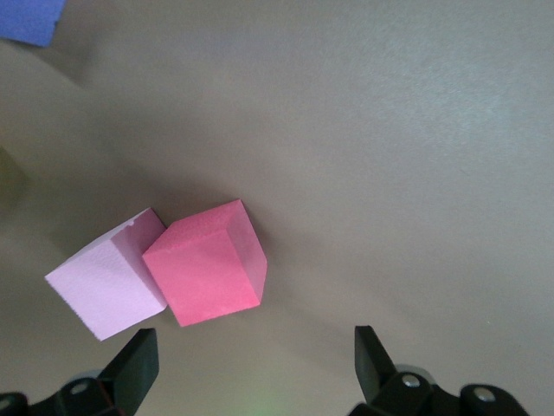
Q1. need to line up on the pink block at (206, 263), how much each way
Answer in a sentence.
A1. Lining up the fingers on the pink block at (206, 263) means moving them 1.4 inches to the left and 0.7 inches up.

Q2. Do you know how far the fingertips are from the sky blue block at (28, 21)? Answer in a sentence.
A2. From the fingertips, the distance to the sky blue block at (28, 21) comes to 9.2 inches.

Q3. Along the gripper's pointing direction, how far is the fingertip plane from the pink block at (206, 263)? Answer in a sentence.
A3. The pink block at (206, 263) lies ahead of the gripper tips, along the gripper axis, by 2.2 inches.

